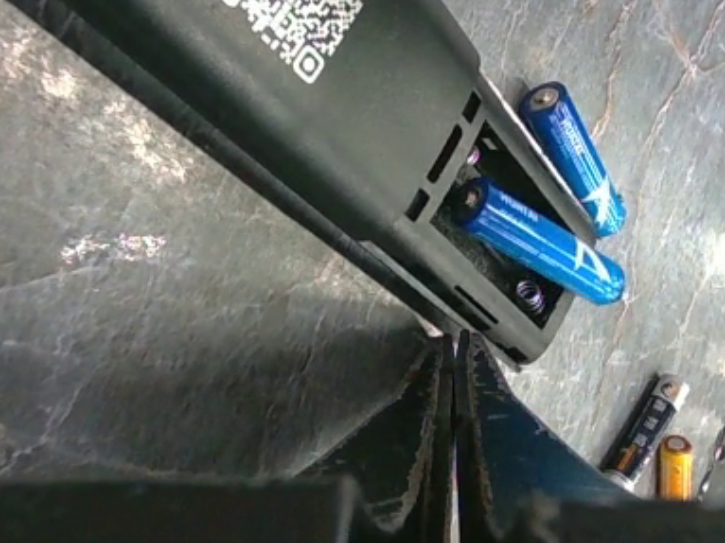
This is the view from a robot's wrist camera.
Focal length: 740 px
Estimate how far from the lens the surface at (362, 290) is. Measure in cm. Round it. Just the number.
13
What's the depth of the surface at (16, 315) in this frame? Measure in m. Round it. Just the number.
0.10
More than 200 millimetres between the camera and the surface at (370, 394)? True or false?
False
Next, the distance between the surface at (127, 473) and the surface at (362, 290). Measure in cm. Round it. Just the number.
5
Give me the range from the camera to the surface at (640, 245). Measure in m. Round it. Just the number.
0.20
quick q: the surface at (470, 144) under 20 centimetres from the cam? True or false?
True
